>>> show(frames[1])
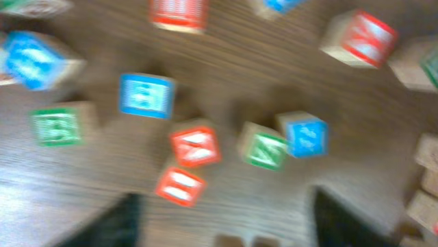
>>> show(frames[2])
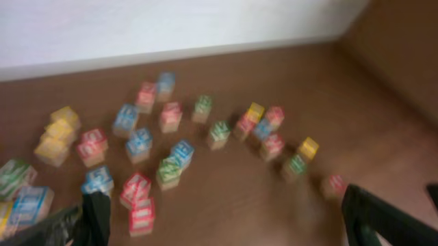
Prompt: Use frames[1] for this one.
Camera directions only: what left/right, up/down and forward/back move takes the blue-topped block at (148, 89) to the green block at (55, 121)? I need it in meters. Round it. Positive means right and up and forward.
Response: (-0.07, -0.02, 0.00)

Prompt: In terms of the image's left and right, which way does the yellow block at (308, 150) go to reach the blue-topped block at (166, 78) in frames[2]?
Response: left

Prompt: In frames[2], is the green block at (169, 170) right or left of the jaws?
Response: left

